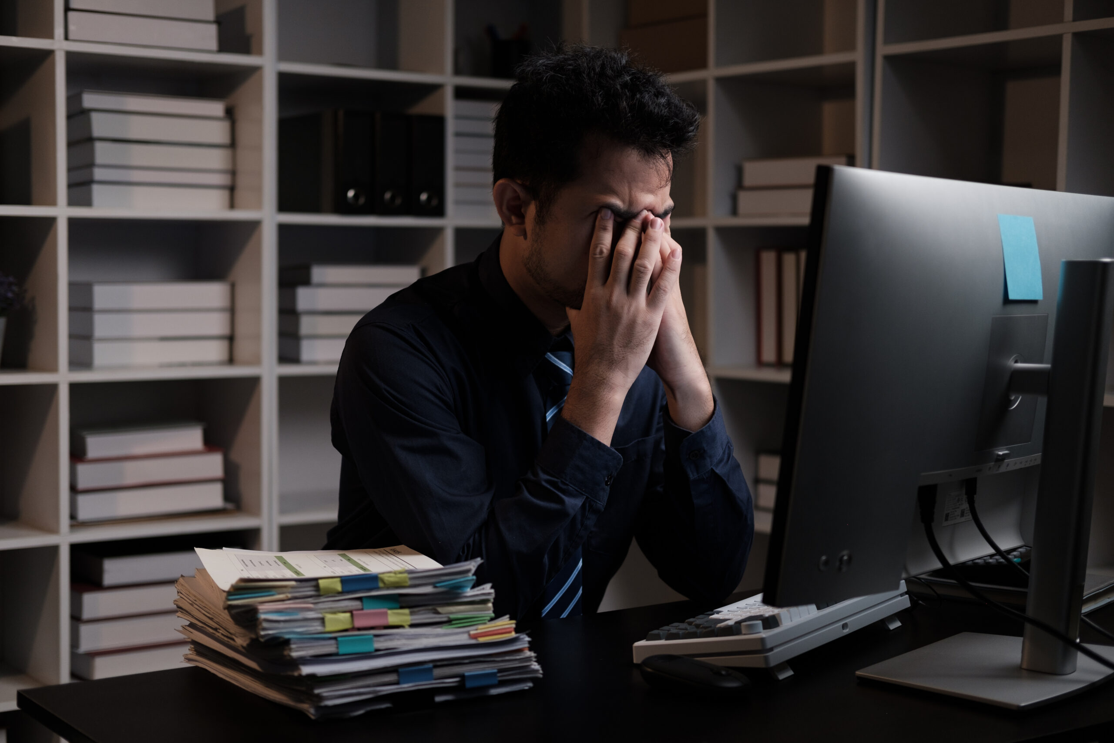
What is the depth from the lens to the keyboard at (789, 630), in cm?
112.9
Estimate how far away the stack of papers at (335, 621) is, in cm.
99.8
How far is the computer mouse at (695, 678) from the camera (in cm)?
103.9
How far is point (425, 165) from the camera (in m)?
2.822
